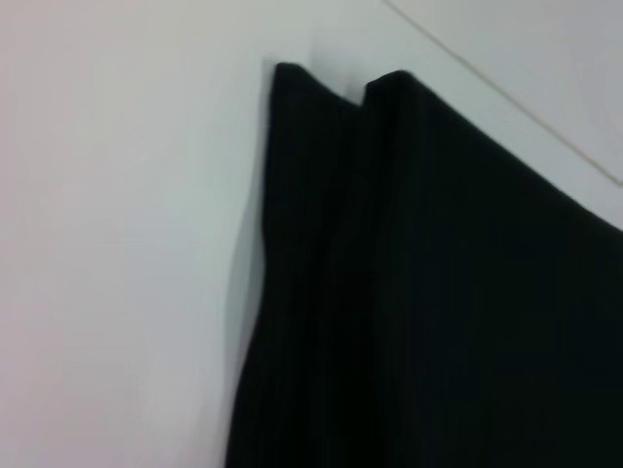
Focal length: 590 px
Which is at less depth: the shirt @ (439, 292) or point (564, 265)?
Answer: The shirt @ (439, 292)
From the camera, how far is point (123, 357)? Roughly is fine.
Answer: Roughly 18 centimetres
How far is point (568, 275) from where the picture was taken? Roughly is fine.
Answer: Roughly 36 centimetres
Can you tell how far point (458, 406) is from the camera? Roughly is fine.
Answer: Roughly 27 centimetres
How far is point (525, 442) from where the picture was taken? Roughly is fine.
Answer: Roughly 29 centimetres
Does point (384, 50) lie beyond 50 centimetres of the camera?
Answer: No
